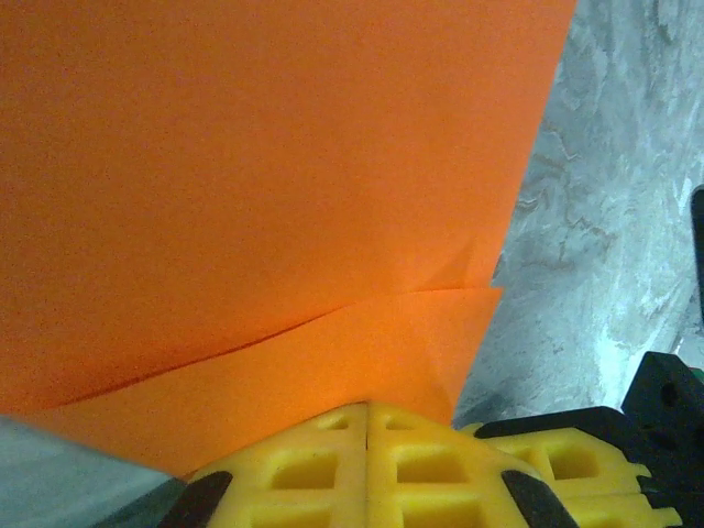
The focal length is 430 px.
The depth at the sheet at pixel x=275, y=165 is 2.3 inches.
By my estimate, the surface at x=376, y=508 is 2.2 inches from the camera.
The depth at the surface at x=150, y=371 is 2.2 inches.
In this image, the depth of the surface at x=538, y=46 is roughly 3.8 inches.
Comparing the surface at x=380, y=199 and the surface at x=531, y=228, the more distant object is the surface at x=531, y=228.
